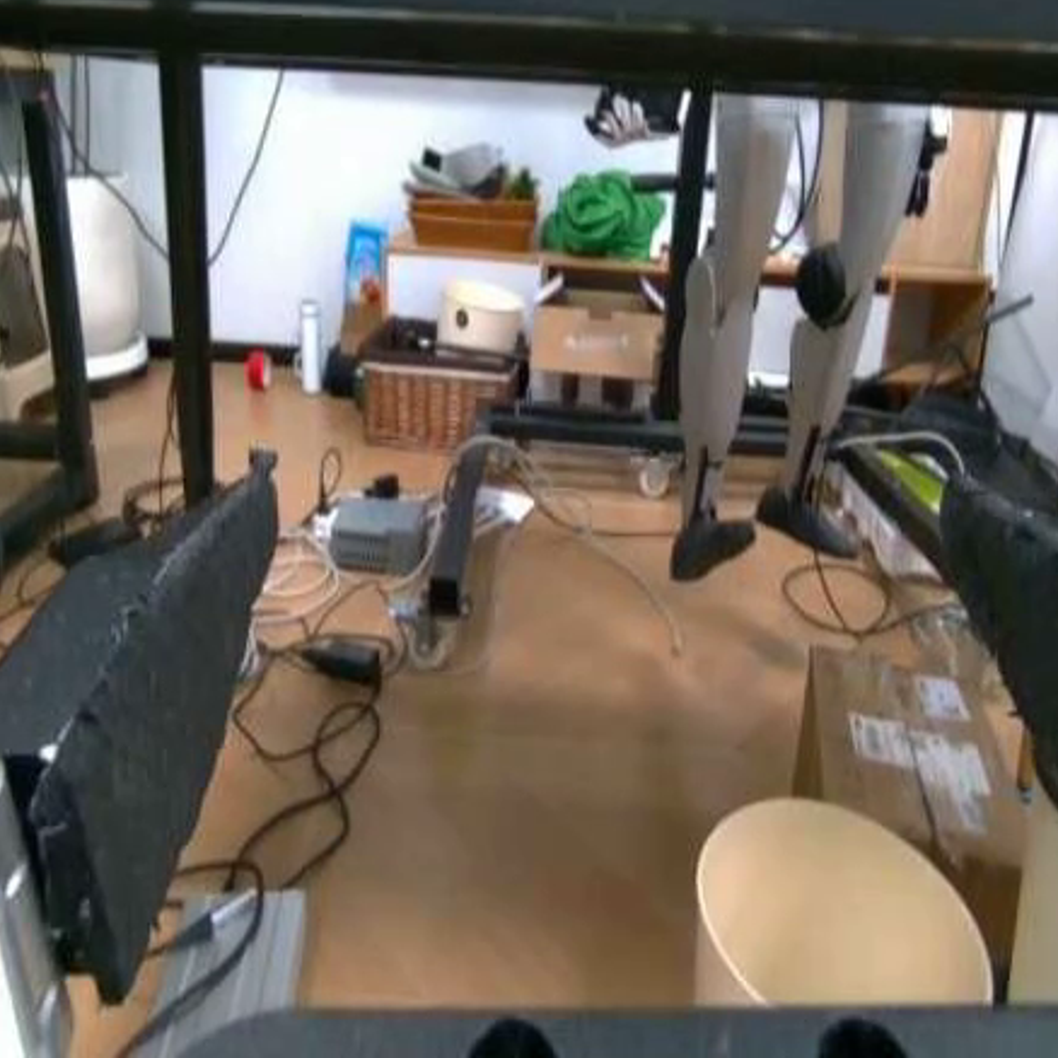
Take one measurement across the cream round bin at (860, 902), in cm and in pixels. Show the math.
True span ≈ 21.7 cm
Endpoints: (699, 902), (960, 902)
Span in the image = 960 − 699 = 261 px
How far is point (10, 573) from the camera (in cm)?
153.4
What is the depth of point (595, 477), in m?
2.124
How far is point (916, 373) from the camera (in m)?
2.449
